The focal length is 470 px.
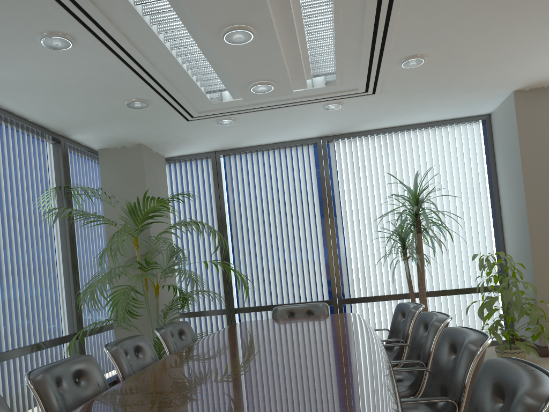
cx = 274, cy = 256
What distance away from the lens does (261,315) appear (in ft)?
22.3

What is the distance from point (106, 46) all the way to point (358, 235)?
4.11 metres

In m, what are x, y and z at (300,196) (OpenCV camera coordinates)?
(0.37, -0.85, 6.67)

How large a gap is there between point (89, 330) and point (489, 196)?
17.4 ft

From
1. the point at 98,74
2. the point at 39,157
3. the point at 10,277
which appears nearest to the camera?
the point at 98,74

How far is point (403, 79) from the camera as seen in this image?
4730mm

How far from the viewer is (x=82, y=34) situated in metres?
3.30

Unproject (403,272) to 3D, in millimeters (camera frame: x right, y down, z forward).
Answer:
(1777, 218, 6488)

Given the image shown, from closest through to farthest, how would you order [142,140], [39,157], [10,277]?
[10,277] < [39,157] < [142,140]

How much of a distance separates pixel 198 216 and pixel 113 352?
12.4ft

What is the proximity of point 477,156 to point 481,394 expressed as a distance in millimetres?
5305

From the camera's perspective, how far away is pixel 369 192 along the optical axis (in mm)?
6582

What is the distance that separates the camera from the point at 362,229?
658cm

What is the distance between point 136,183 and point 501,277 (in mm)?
4529

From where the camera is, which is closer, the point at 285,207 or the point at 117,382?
the point at 117,382

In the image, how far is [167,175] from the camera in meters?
7.00

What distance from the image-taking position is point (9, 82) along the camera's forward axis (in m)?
3.93

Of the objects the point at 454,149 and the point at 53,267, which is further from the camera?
the point at 454,149

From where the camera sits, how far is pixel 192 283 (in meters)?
4.71

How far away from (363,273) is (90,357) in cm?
429

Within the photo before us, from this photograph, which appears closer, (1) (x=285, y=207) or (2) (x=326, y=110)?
(2) (x=326, y=110)

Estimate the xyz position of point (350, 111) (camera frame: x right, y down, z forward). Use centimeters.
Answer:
(89, -171, 556)

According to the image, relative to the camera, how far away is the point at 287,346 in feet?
10.5
